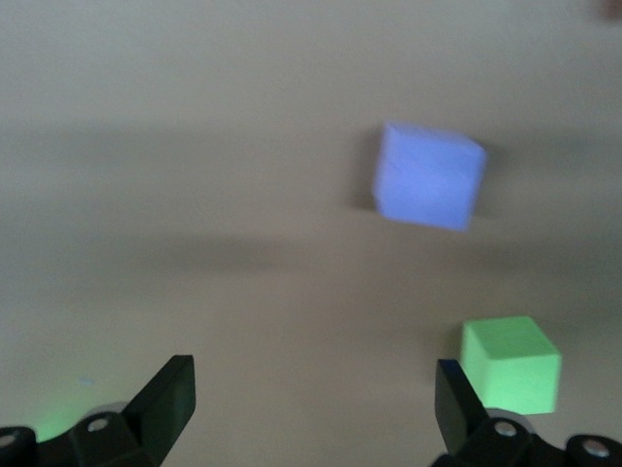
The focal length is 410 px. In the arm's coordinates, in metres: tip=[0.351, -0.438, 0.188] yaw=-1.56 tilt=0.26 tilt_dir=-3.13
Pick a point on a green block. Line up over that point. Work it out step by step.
Green block: at (511, 362)
Going straight down, the gripper lands at: (328, 218)
Error right in the picture: about 0.145 m
Error up in the picture: about -0.106 m
Picture right, in the arm's axes = (cos(yaw), sin(yaw)) = (cos(-1.56), sin(-1.56)) = (0.011, -1.000)
Picture up, in the arm's axes = (-sin(yaw), cos(yaw)) = (1.000, 0.011)
Move = error right * picture right + error up * picture up = 0.145 * (0.011, -1.000) + (-0.106) * (1.000, 0.011) = (-0.104, -0.146) m
Goal = tip + move = (0.351, -0.438) + (-0.104, -0.146) = (0.247, -0.584) m
Length of the move = sqrt((-0.104)^2 + (-0.146)^2) = 0.179 m
Lined up before moving (within 0.02 m)? 0.179 >= 0.02, so no
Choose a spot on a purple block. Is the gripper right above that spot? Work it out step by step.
Purple block: at (428, 172)
Going straight down, the gripper lands at: (328, 218)
Error right in the picture: about 0.069 m
Error up in the picture: about 0.053 m
Picture right, in the arm's axes = (cos(yaw), sin(yaw)) = (cos(-1.56), sin(-1.56)) = (0.011, -1.000)
Picture up, in the arm's axes = (-sin(yaw), cos(yaw)) = (1.000, 0.011)
Move = error right * picture right + error up * picture up = 0.069 * (0.011, -1.000) + 0.053 * (1.000, 0.011) = (0.054, -0.068) m
Goal = tip + move = (0.351, -0.438) + (0.054, -0.068) = (0.405, -0.506) m
Length of the move = sqrt(0.054^2 + (-0.068)^2) = 0.087 m
Lined up (within 0.02 m)? 0.087 >= 0.02, so no
